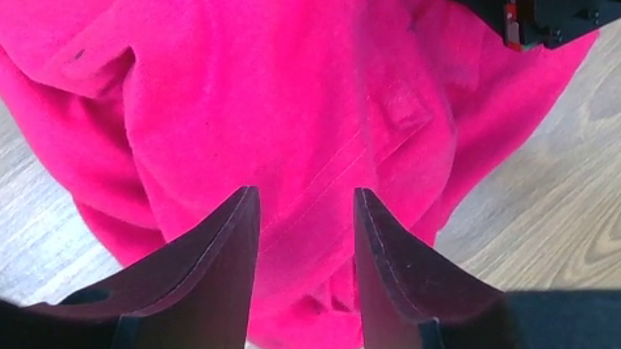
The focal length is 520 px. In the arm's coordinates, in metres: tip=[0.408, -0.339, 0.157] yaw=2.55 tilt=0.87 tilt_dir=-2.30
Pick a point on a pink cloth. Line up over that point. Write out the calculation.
Pink cloth: at (236, 25)
Going straight down, the gripper lands at: (290, 181)
Offset right in the image ≈ -0.020 m
Offset up in the image ≈ 0.059 m
Image right, in the arm's axes = (cos(yaw), sin(yaw)) = (cos(2.55), sin(2.55)) = (-0.830, 0.558)
Image up, in the arm's axes = (-sin(yaw), cos(yaw)) = (-0.558, -0.830)
Move = offset right × image right + offset up × image up = -0.020 × (-0.830, 0.558) + 0.059 × (-0.558, -0.830) = (-0.016, -0.060) m
Goal = tip + move = (0.408, -0.339) + (-0.016, -0.060) = (0.392, -0.399) m
Length of the move = √((-0.016)² + (-0.060)²) = 0.062 m
Lined up to begin with (within 0.02 m)? 0.062 ≥ 0.02, so no
